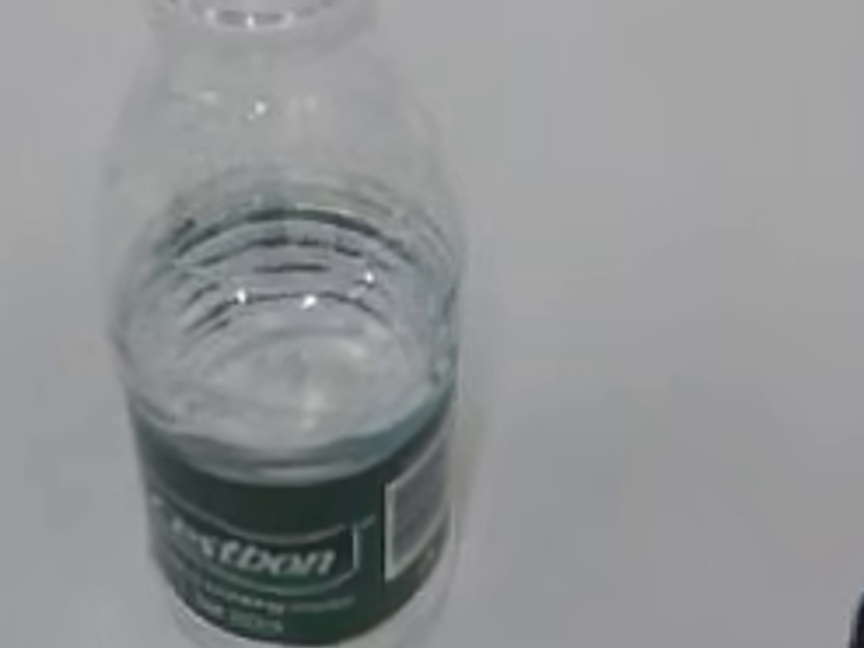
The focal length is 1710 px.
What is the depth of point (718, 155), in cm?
43.3
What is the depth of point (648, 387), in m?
0.385
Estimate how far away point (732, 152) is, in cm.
43.4
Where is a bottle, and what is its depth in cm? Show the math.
Position in the image: (295, 278)
Edge pixels: (106, 236), (459, 236)
Apparent size = 459 - 106 = 353 px
Actual size ≈ 5.7 cm
Distance from the camera = focal length · actual size / apparent size = 1710 · 5.7 / 353 = 27.6 cm
